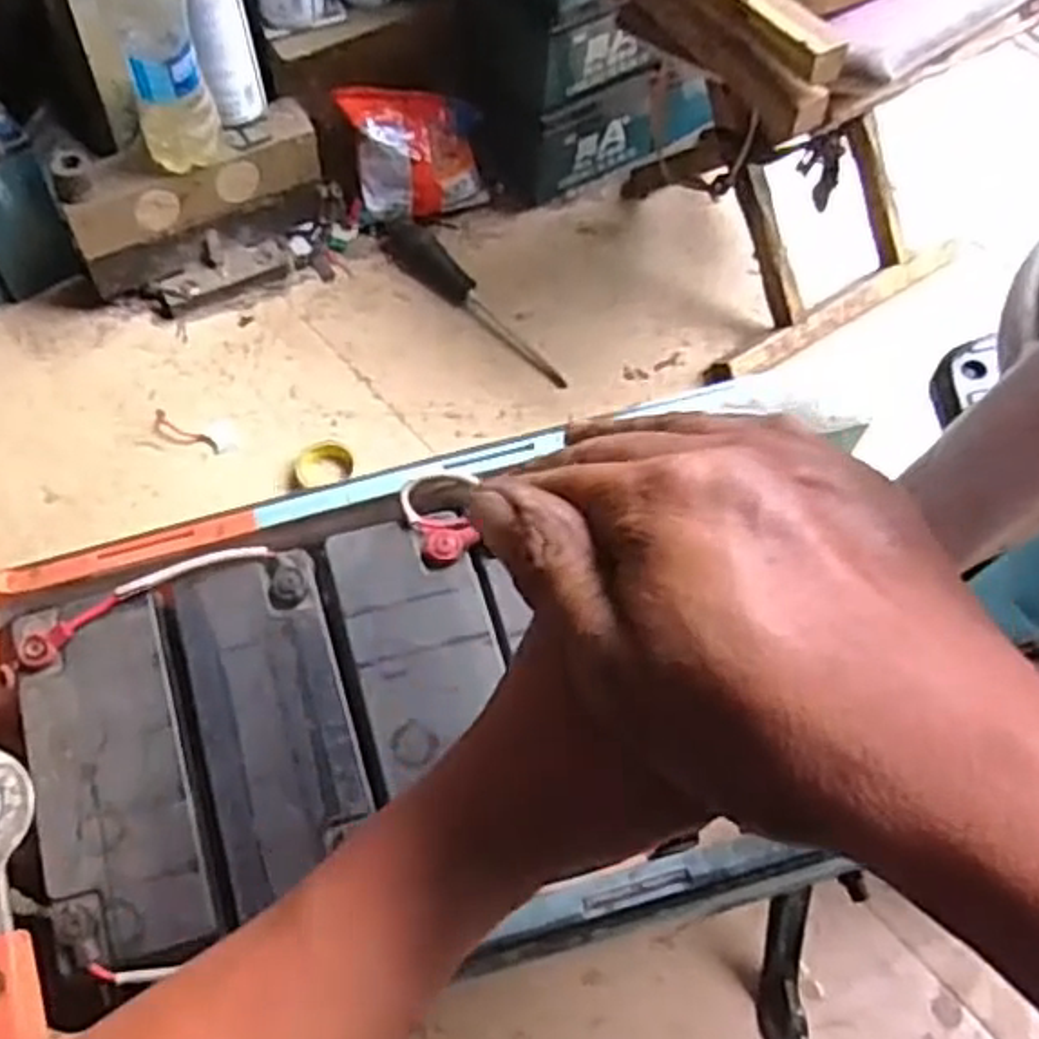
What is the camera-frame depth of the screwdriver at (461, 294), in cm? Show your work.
Edge pixels: (392, 220), (561, 389)
Physical size across the view ≈ 22.9 cm
Size in pixels = √((561 - 392)² + (389 - 220)²) = 239 px
Focal length ≈ 1010 px
Depth = focal length · physical size / size in pixels = 1010 · 22.9 / 239 = 96.8 cm
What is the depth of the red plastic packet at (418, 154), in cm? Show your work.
Edge pixels: (334, 90), (486, 200)
Physical size across the view ≈ 18.8 cm
Size in pixels = √((486 - 334)² + (200 - 90)²) = 188 px
Depth = focal length · physical size / size in pixels = 1010 · 18.8 / 188 = 101.0 cm
